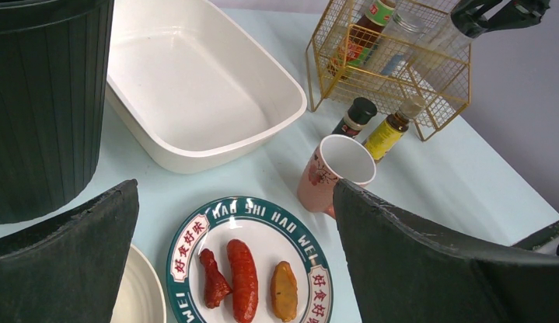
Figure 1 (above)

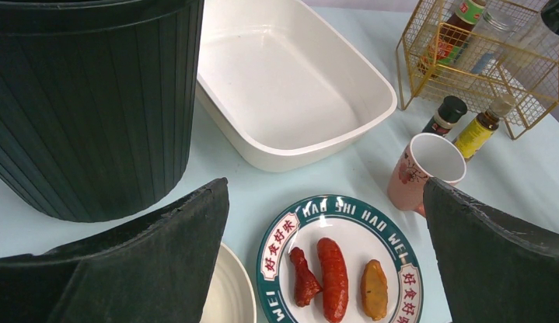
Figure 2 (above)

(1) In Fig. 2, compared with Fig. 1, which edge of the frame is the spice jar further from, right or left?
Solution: left
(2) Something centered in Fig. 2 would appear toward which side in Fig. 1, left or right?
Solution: left
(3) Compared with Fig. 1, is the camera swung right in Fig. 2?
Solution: no
